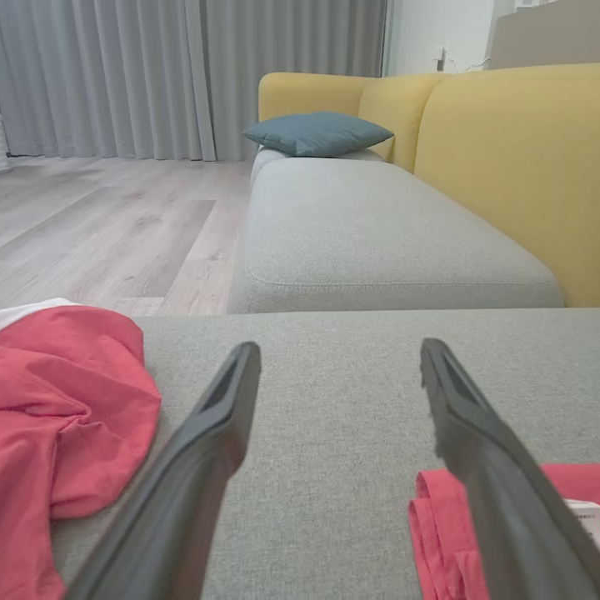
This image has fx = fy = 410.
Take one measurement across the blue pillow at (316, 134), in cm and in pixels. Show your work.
Real span ≈ 65.9 cm
Edges: (243, 134), (392, 134)
Span in pixels = 392 - 243 = 149 px
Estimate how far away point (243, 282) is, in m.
0.649
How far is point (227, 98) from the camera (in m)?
3.329
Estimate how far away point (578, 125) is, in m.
0.714
